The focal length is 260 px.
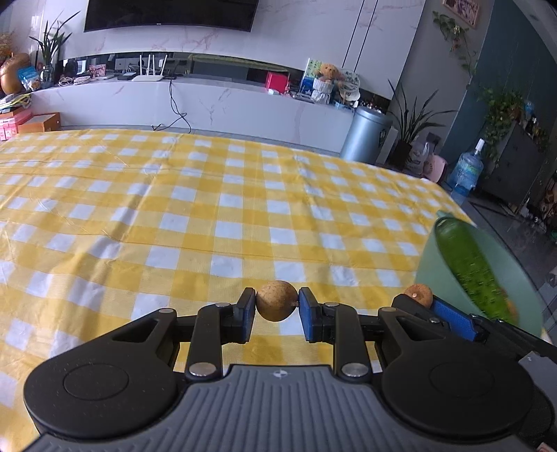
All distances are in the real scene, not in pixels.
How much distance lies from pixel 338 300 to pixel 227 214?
16.3 centimetres

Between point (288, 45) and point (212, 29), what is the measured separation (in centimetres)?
53.6

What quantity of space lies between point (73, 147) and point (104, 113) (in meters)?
1.41

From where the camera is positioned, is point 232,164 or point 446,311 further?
point 232,164

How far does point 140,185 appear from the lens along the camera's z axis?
1.018 feet

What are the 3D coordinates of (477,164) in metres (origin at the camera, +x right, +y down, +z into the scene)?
(1.847, -0.636, 1.839)

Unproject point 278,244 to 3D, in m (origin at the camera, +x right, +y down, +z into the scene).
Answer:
(-0.001, 0.014, 0.291)

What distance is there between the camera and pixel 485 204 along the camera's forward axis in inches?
84.37

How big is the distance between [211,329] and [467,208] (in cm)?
239.8

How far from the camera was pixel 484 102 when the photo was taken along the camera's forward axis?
1734mm

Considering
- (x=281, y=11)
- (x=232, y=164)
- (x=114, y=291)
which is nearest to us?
(x=114, y=291)

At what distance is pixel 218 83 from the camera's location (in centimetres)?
144.5

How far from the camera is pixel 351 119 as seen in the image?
1.64 meters

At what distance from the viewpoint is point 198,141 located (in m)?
0.45

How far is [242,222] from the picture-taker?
305mm

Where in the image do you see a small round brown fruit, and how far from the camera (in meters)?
(276, 300), 0.136 meters

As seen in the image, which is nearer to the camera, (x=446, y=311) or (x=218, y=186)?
(x=446, y=311)

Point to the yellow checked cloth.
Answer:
(174, 216)

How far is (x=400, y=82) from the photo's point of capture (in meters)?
1.69
